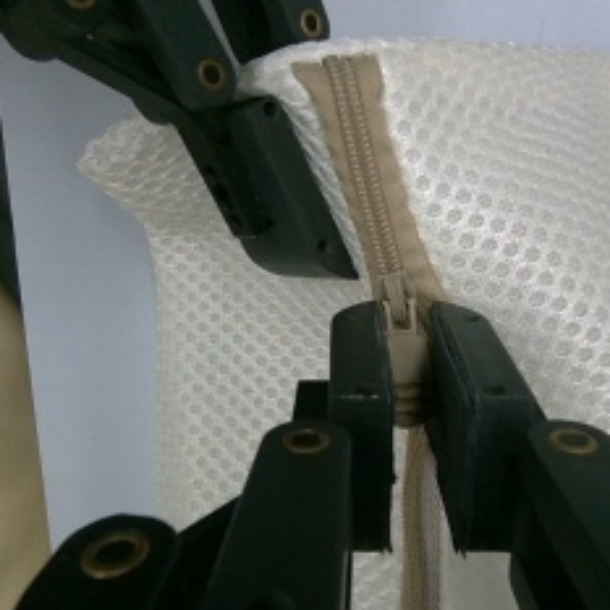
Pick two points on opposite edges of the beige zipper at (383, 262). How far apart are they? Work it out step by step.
Actual size ≈ 9.5 cm
Endpoints: (344, 57), (439, 546)
Apparent size = sqrt((439 - 344)^2 + (546 - 57)^2) = 498 px
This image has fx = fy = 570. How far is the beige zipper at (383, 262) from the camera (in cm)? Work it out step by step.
Depth = focal length * actual size / apparent size = 570 * 9.5 / 498 = 10.9 cm
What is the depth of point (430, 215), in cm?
10.2
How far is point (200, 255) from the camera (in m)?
0.159
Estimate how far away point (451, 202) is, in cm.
10.8
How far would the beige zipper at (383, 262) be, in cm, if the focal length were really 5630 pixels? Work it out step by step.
Depth = focal length * actual size / apparent size = 5630 * 9.5 / 498 = 107.4 cm
